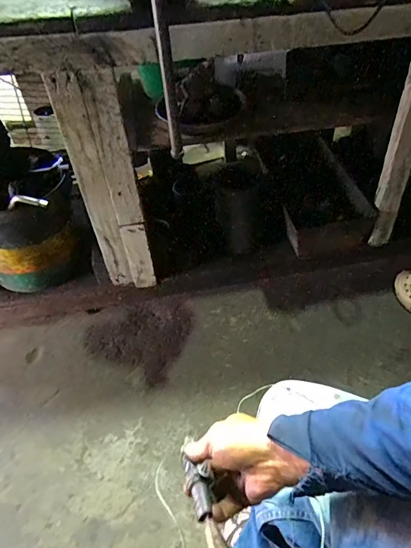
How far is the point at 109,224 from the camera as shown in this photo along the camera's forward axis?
110.4cm

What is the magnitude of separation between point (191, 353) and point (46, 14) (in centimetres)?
89.2

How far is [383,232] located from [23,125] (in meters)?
1.395

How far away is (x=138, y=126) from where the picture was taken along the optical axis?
42.30 inches

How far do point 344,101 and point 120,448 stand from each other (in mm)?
1065

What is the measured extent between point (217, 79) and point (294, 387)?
854mm

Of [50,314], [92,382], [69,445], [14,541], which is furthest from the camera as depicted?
[50,314]

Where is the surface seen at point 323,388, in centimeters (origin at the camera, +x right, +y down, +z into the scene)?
(16.3, 15.7, 56.3)

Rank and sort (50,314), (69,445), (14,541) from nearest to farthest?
(14,541)
(69,445)
(50,314)

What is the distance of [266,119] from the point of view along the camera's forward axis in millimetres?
1175

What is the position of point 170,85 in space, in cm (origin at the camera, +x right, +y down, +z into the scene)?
(-6.0, -33.0, 70.5)

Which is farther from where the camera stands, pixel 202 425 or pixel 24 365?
pixel 24 365

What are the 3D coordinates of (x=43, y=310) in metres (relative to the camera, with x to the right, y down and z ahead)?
(-0.494, 0.108, 1.317)

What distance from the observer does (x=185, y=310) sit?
1.295 meters

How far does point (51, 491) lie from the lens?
1.007m

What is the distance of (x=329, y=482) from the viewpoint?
1.245 ft

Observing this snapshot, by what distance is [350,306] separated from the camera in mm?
1232

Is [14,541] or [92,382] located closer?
[14,541]

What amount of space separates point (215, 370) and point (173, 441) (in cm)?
22.2

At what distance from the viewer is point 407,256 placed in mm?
1336

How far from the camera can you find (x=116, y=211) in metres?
1.074

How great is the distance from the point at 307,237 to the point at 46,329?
875mm

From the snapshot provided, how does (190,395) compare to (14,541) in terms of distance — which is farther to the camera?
(190,395)
